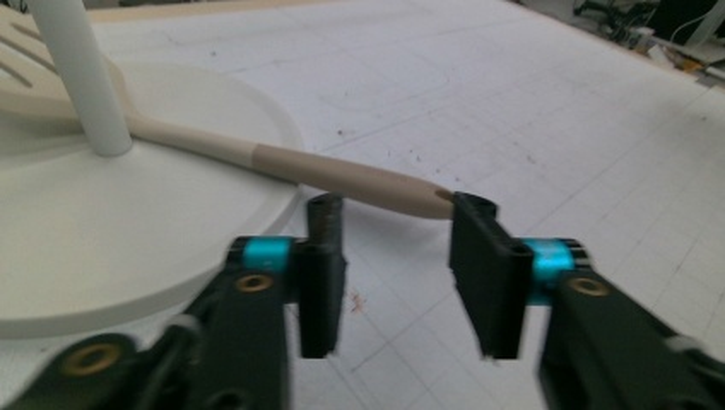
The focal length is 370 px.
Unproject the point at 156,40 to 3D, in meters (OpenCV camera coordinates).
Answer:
(-0.186, -0.149, 0.333)

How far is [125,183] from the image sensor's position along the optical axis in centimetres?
19.1

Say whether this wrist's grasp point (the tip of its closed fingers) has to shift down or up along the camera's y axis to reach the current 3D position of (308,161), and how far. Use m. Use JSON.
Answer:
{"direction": "up", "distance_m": 0.031}

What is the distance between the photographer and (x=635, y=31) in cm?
289.9

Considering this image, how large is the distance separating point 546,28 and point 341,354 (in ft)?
1.92

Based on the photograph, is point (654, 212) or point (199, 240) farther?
point (654, 212)

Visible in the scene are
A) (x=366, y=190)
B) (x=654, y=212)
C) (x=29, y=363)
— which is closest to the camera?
(x=29, y=363)

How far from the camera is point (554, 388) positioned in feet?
0.23

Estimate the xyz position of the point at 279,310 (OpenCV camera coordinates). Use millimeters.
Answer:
(-14, 17, 60)

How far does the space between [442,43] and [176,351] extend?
0.45 metres

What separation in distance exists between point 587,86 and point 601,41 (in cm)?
19.8

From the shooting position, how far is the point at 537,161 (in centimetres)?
28.3

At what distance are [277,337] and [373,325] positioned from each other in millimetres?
120

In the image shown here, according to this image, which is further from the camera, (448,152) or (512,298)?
(448,152)

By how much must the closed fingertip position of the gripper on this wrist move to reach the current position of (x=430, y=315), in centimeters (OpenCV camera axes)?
(2.2, 4.5, 6.2)

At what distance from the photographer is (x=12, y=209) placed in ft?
0.56

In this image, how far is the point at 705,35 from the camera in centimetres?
292.4

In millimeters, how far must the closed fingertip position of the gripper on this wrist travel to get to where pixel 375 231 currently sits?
94

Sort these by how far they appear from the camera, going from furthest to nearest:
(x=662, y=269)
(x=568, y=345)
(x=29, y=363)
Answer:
(x=662, y=269), (x=29, y=363), (x=568, y=345)

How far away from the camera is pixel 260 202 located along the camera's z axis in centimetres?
19.6

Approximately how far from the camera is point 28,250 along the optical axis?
15.6 cm

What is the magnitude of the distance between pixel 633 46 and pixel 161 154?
3547mm

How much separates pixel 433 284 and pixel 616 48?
0.55 meters

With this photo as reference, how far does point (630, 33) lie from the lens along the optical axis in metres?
2.98

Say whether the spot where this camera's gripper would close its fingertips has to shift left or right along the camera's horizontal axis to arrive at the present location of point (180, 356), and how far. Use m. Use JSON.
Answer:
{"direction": "left", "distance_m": 0.038}

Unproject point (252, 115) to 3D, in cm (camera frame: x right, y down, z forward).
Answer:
(-7.5, -6.1, 25.1)
